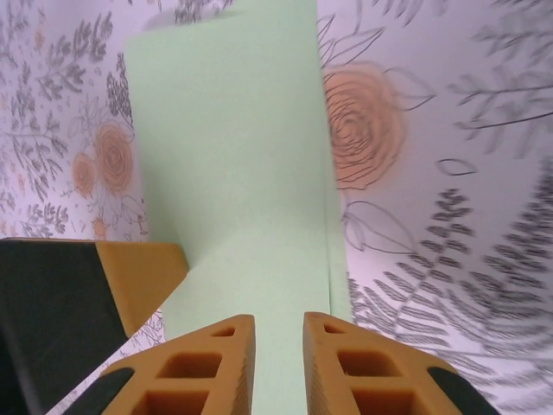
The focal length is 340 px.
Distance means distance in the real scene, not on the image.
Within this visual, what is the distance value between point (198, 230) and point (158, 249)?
25mm

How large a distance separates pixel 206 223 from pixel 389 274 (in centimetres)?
8.6

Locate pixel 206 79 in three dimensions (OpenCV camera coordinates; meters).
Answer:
(-0.030, -0.054, 0.144)

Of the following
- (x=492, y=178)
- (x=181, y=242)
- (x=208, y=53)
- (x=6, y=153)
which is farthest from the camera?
(x=6, y=153)

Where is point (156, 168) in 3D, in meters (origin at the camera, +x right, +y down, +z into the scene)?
(-0.062, -0.020, 0.175)

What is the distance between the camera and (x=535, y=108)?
82 millimetres

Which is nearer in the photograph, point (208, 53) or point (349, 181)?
point (349, 181)

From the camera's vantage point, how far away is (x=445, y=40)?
0.296 ft

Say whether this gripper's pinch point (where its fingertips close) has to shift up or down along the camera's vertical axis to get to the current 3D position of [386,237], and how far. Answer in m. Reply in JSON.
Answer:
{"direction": "up", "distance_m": 0.024}

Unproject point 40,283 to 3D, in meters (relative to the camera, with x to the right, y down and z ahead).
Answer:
(-0.076, 0.024, 0.108)

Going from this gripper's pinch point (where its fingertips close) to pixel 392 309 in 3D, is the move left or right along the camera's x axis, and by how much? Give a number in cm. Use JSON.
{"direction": "right", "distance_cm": 3.8}

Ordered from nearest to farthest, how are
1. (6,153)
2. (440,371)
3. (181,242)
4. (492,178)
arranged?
(440,371) < (492,178) < (181,242) < (6,153)

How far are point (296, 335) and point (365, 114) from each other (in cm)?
9.0

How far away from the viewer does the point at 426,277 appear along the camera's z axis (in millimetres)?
104

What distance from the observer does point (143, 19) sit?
0.161 metres

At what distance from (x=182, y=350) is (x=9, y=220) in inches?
14.24

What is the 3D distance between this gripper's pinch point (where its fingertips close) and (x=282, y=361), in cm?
6.2

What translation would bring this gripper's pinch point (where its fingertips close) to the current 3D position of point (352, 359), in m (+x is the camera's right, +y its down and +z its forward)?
(0.016, -0.001, -0.021)

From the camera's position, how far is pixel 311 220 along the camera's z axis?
12.5cm

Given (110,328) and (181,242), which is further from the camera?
(181,242)

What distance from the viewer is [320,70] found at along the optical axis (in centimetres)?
11.3

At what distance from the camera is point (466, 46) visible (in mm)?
88

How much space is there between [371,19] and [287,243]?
0.266ft

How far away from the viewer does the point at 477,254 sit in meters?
0.094

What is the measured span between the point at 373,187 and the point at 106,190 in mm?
170

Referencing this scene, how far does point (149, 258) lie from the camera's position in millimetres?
136

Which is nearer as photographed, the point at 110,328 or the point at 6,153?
the point at 110,328
